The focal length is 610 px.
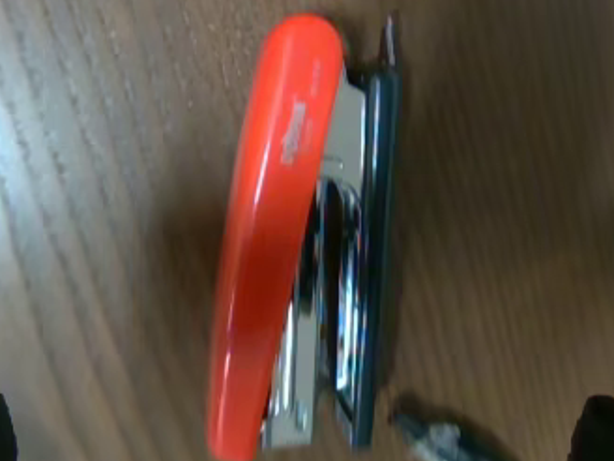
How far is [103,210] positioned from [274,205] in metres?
0.044

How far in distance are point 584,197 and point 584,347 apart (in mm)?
45

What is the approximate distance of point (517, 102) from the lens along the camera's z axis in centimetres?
16.0

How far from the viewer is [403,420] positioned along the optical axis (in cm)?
17.2

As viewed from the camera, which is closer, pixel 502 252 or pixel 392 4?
pixel 392 4

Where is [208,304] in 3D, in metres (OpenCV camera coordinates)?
(-0.025, 0.019, 0.155)

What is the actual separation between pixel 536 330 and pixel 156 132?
0.118 meters

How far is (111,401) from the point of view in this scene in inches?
6.11

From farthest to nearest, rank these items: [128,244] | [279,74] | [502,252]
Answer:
[502,252], [128,244], [279,74]

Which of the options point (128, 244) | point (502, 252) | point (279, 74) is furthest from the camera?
point (502, 252)

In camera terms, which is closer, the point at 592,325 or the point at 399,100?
the point at 399,100

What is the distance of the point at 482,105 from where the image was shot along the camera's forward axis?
0.518 feet

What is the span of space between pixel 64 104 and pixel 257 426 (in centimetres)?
8.8

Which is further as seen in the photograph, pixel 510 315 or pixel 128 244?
pixel 510 315

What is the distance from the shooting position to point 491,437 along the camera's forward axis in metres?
0.181

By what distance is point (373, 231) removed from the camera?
14.3cm

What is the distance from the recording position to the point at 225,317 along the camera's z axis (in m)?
0.136

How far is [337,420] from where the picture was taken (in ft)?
0.553

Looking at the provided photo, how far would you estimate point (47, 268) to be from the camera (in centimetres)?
14.5

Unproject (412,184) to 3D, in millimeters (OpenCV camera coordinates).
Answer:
(27, -12, 159)

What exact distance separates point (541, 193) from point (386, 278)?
4.9 cm

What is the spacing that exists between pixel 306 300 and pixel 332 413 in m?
0.043

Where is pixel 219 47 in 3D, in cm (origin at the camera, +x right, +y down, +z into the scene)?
(-2.1, -4.3, 14.2)
